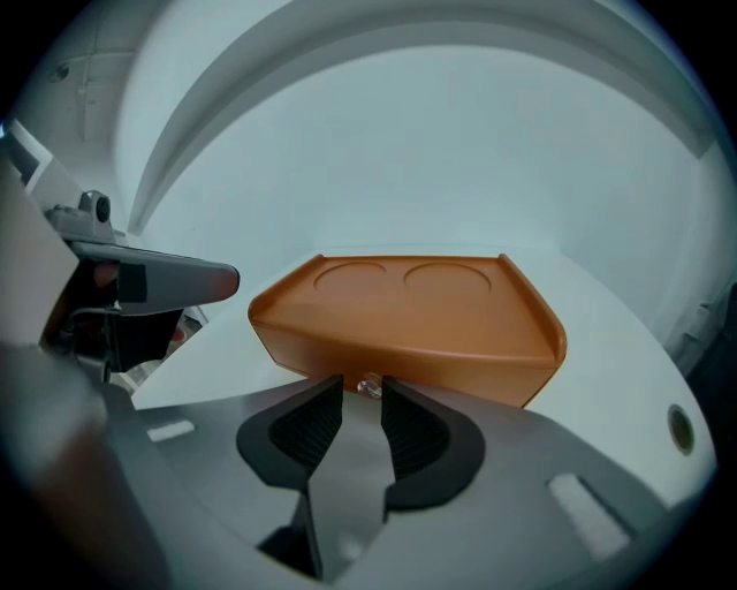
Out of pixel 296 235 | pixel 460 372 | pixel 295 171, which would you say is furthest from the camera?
pixel 296 235

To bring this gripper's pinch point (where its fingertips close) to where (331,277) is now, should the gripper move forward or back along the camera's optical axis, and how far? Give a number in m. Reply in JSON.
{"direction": "forward", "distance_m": 0.094}

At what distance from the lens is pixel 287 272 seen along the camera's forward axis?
1.420ft

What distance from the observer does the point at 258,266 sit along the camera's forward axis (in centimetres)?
74.5

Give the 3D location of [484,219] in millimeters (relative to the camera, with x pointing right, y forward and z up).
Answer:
(323, 399, 197)

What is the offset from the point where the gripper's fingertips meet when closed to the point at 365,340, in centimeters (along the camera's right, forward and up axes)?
(0.7, 1.4, 1.9)

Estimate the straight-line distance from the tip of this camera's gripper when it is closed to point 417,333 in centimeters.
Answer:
4.9

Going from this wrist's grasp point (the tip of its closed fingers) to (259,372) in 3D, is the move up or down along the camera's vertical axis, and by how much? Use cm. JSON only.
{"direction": "down", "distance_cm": 4.3}

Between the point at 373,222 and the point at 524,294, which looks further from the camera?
the point at 373,222

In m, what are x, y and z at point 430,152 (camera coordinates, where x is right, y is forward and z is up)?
(0.165, 0.360, 0.356)

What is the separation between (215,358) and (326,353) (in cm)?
20.3

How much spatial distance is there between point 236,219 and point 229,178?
186 mm

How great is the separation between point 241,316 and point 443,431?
1.144 ft

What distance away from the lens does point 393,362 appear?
0.115 meters

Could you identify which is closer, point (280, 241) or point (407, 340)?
point (407, 340)

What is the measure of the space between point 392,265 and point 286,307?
12.5cm

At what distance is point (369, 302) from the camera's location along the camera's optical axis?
5.74 inches

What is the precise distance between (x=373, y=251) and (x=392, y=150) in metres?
0.284

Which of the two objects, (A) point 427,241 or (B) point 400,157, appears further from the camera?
(A) point 427,241

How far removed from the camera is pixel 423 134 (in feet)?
1.113

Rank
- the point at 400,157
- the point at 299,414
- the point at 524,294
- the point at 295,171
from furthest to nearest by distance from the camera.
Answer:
the point at 295,171, the point at 400,157, the point at 524,294, the point at 299,414

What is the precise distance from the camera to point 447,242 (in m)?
0.464

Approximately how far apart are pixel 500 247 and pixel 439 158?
295 millimetres

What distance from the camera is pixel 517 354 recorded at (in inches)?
3.06

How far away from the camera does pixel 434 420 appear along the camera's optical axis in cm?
5.7

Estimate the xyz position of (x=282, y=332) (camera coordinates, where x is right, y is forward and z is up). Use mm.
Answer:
(-68, 133, -33)

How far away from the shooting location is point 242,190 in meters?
0.565
